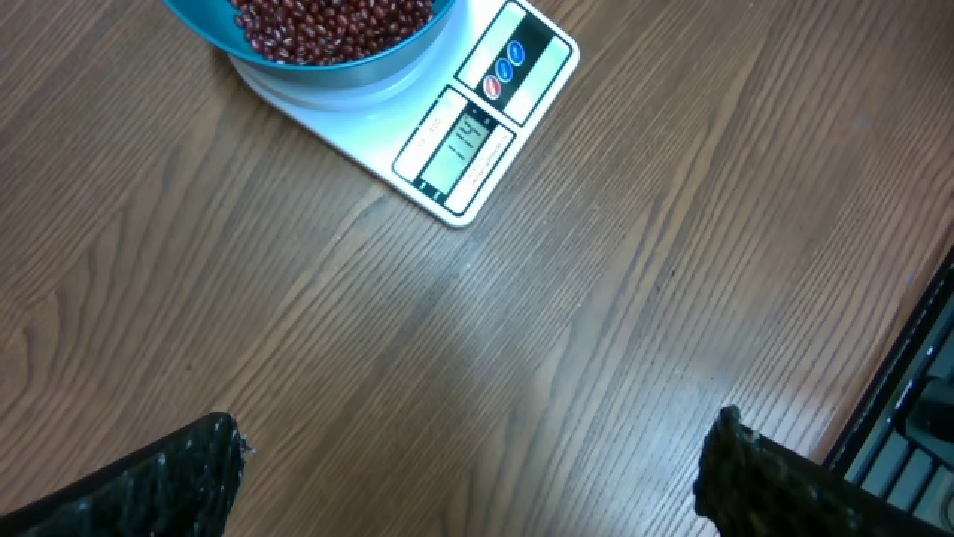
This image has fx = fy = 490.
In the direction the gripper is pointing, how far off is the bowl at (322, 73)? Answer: 7.0 in.
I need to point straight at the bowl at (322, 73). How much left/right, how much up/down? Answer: Left 3.0 in, then up 2.2 in.
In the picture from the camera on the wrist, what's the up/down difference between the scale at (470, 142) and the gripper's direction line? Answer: Up 0.3 in.
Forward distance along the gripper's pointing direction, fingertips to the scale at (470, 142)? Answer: 9.8 in.
